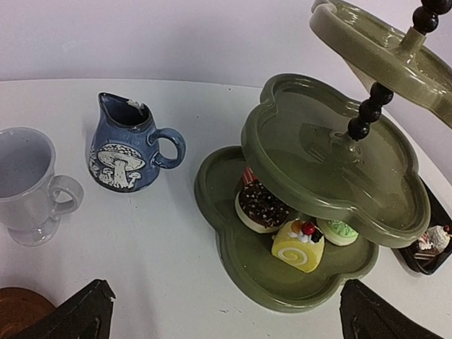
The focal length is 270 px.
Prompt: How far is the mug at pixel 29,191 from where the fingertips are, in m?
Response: Right now, the mug at pixel 29,191 is 0.170 m from the gripper tips.

